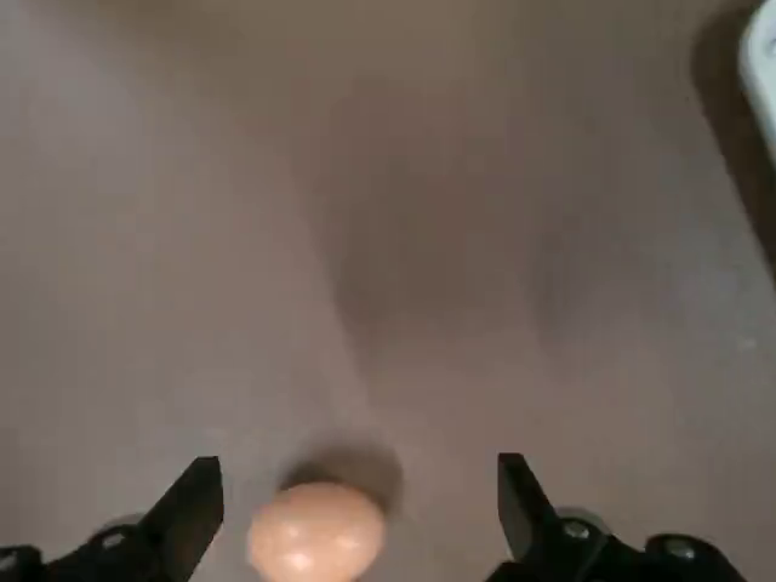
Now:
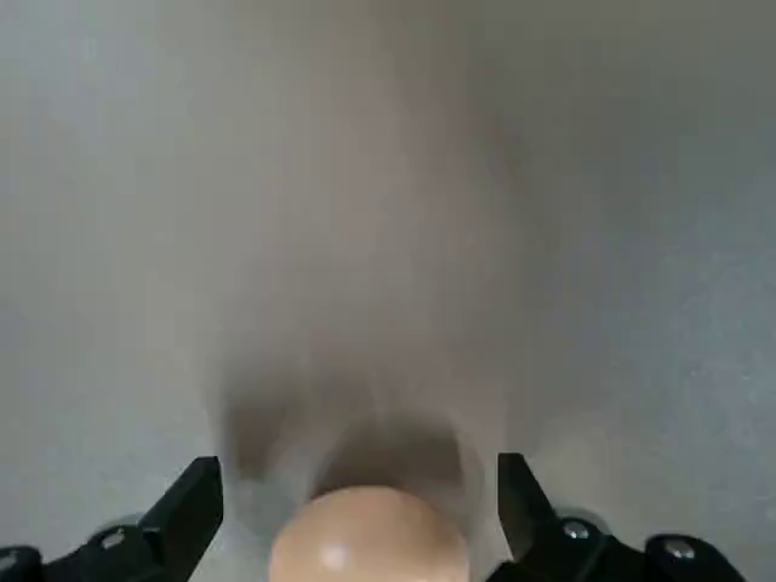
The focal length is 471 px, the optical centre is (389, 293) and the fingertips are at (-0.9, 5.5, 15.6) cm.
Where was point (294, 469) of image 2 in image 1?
[265, 467]
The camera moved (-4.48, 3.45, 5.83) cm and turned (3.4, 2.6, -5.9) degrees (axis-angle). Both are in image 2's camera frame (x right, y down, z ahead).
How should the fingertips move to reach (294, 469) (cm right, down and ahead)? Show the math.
Same point in image 1: (265, 467)
Lens distortion: small
Corrected for the turn = (265, 467) rotated by (-3.4, -2.6, 5.9) degrees = (219, 487)
Disparity in x = 219 - 294 = -75 px
Pixels from centre = 219 - 389 = -170 px
Depth = (focal length · move right - pixels from centre · move ahead) / disparity = (471 · (-4.48) - (-170) · 5.83) / (-75) = (-2110.08 - (-991.1)) / (-75) = -1118.98 / (-75) = 14.9 cm
Right of the camera = (x - centre x) · depth / focal length = (294 - 389) · 14.9 / 471 = -3.0 cm
Down from the camera = (y - centre y) · depth / focal length = (469 - 293) · 14.9 / 471 = 5.6 cm
From the fingertips = (right, down, depth) - fingertips = (-3.0, 5.6, 14.9) - (-0.9, 5.5, 15.6) = (-2.1, 0.1, -0.7) cm
Between the fingers? maybe
